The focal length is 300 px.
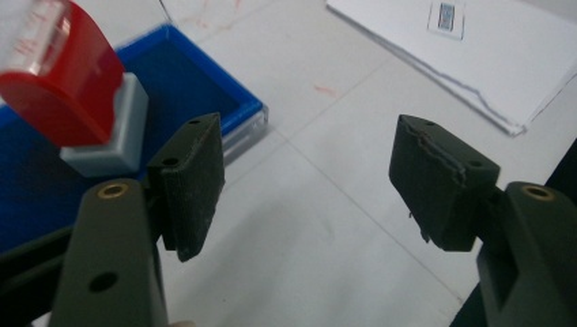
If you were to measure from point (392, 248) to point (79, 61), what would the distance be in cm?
14.3

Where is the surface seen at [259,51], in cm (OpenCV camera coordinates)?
(-1.9, -7.2, 18.8)

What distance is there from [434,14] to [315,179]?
0.157 meters

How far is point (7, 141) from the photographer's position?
0.441ft

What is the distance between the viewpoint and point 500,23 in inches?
8.09

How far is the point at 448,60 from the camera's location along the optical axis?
186mm

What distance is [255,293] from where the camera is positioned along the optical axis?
0.122m

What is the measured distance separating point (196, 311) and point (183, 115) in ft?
0.291

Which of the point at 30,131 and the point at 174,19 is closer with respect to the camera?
the point at 30,131

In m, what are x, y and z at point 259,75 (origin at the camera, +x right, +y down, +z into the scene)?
(-0.018, -0.053, 0.178)

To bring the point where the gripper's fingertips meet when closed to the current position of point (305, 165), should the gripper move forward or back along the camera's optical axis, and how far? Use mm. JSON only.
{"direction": "forward", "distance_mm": 43}

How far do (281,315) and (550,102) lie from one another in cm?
19.6

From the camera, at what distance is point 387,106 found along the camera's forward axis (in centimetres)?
17.0

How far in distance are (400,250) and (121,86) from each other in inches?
5.60

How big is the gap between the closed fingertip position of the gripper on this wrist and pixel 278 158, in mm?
45

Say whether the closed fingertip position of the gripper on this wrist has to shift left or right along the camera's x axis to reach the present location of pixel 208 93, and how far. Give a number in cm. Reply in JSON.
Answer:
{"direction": "left", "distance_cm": 4.6}

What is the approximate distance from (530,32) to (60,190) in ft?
0.962

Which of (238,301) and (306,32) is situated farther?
(306,32)

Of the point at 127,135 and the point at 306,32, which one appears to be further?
the point at 306,32

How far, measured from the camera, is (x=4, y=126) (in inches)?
5.42

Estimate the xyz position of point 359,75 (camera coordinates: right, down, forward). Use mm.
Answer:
(44, -54, 181)

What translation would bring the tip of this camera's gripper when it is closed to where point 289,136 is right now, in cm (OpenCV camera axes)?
(-0.4, -1.0, 5.1)

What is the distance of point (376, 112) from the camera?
6.62 inches

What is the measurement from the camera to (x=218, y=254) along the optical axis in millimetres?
128

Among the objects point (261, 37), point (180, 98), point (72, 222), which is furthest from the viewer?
point (261, 37)

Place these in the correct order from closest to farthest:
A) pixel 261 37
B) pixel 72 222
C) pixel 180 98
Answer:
pixel 72 222
pixel 180 98
pixel 261 37

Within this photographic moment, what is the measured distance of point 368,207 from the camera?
14.1 centimetres
